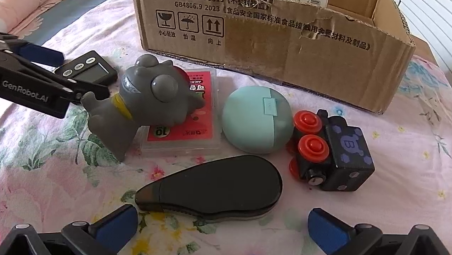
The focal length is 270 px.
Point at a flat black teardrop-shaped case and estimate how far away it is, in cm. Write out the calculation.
Position in the image: (215, 186)
Opposite edges: (135, 193), (282, 185)
Span in the image = sqrt((282 - 135)^2 + (193 - 185)^2) = 147 px
True span ≈ 8.8 cm
Depth = focal length * true span / span in the image = 270 * 8.8 / 147 = 16.2 cm
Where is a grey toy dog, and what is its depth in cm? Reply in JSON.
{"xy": [148, 97], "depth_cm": 15.4}
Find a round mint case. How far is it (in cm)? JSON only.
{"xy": [255, 119], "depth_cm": 17.3}
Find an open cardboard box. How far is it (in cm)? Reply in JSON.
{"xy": [268, 35], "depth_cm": 19.5}
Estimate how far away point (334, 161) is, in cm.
14.6
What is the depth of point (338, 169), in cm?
14.4
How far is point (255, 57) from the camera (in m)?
0.22
